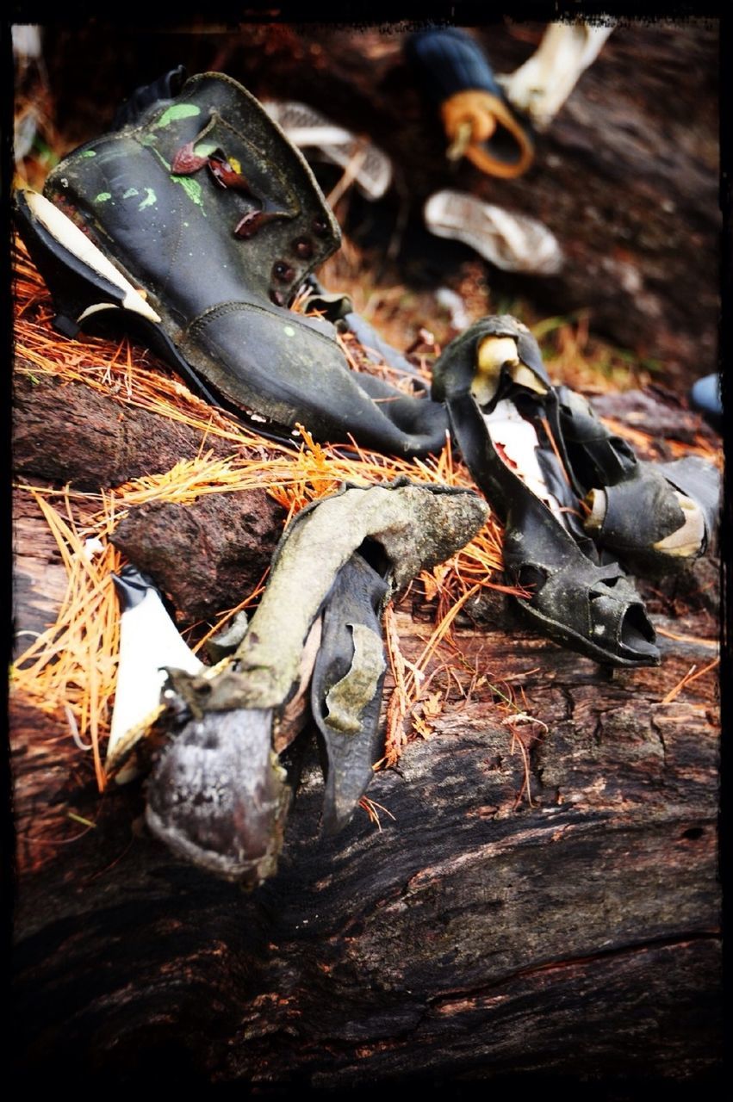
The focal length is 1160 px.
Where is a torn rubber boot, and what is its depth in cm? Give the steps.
Location: (214, 264)
Edges: (91, 142), (402, 453)
Size in the image = sqrt((402 - 91)^2 + (453 - 142)^2) = 440 px
Real size ≈ 31.3 cm
Distance = focal length * real size / size in the image = 1160 * 31.3 / 440 = 82.5 cm
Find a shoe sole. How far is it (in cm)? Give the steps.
Location: (105, 294)
Edges: (15, 200), (292, 444)
Size in the image = sqrt((292 - 15)^2 + (444 - 200)^2) = 369 px
Real size ≈ 24.9 cm
Distance = focal length * real size / size in the image = 1160 * 24.9 / 369 = 78.3 cm
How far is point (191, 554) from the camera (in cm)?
71.2
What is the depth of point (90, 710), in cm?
65.2
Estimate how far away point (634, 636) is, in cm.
81.0
